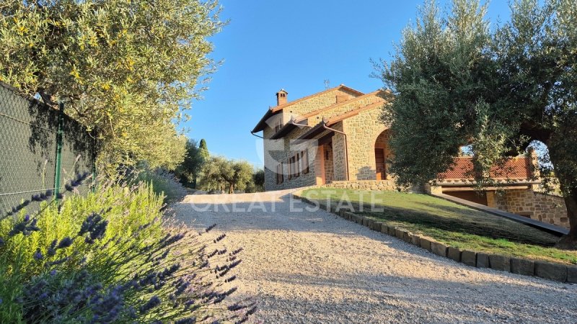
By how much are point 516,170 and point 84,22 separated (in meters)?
16.8

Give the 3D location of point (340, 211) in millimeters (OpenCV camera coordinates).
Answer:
(1420, 1360, 9180)

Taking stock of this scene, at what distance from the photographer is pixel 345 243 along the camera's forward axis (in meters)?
6.24

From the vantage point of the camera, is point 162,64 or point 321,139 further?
point 321,139

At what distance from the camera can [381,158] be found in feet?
59.8

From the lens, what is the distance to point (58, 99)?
15.9 ft

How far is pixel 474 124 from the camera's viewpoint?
245 inches

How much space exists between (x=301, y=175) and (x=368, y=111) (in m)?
5.79

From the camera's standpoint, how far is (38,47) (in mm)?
4238

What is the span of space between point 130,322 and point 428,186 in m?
15.2

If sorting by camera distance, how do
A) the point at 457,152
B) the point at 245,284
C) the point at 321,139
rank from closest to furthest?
1. the point at 245,284
2. the point at 457,152
3. the point at 321,139

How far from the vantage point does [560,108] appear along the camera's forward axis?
19.7 ft

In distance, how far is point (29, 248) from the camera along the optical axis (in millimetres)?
2369

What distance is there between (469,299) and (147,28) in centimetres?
533

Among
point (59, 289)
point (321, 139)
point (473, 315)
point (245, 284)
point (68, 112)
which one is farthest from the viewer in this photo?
point (321, 139)

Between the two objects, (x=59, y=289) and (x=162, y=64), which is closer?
(x=59, y=289)

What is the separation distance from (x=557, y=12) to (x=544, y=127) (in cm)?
210

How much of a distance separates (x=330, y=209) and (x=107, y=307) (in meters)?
8.77

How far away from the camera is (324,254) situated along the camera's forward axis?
213 inches

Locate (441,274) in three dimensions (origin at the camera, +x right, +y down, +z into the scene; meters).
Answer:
(2.08, 1.53, 4.53)

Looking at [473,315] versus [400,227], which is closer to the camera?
[473,315]

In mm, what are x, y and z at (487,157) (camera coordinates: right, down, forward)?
(3535, -83, 5910)

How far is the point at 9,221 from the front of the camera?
8.62ft
